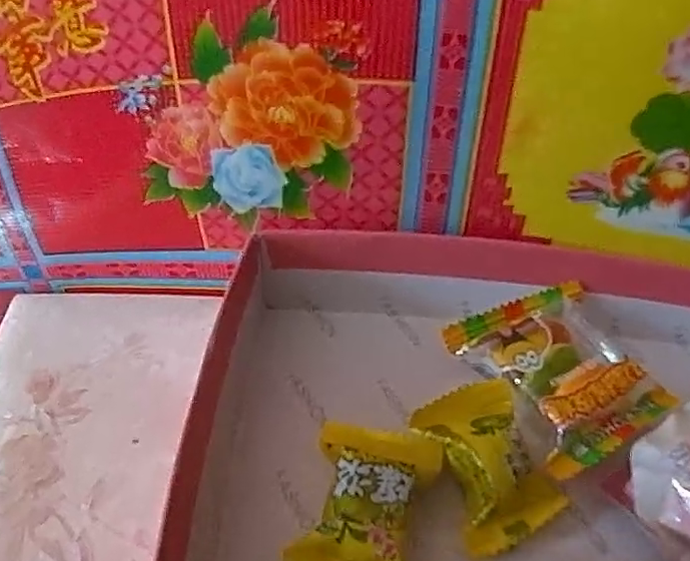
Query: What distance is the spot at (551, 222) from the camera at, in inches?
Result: About 7.2 in.
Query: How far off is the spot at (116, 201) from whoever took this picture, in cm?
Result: About 19.2 cm.
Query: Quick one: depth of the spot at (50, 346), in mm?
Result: About 199 mm.
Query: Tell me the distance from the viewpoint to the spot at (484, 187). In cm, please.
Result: About 17.9 cm.
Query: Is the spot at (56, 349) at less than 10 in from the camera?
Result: Yes.
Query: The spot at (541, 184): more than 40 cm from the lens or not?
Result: No.
